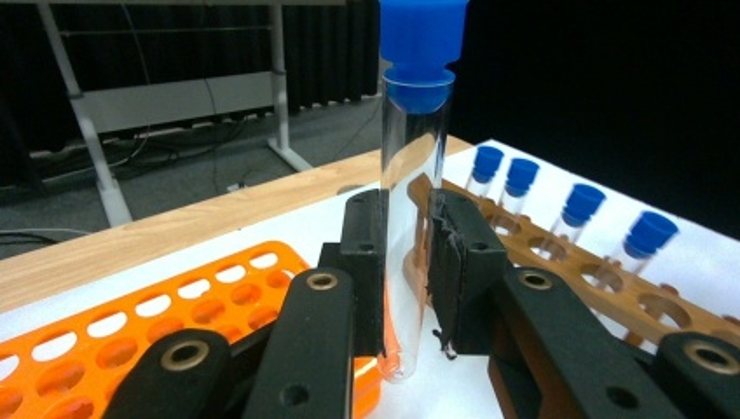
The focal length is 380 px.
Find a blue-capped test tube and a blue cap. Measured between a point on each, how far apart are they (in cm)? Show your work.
Blue-capped test tube: pixel (489, 156), depth ≈ 22.7 cm
Blue cap: pixel (583, 201), depth ≈ 19.4 cm
Gap across the image ≈ 4.7 cm
Depth gap = 22.7 - 19.4 = 3.3 cm
Straight-line distance = √(gap across the image² + depth gap²) = √(4.7² + 3.3²) = 5.7 cm
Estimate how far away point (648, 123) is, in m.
0.830
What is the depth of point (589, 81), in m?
0.928
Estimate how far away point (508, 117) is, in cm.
117.3
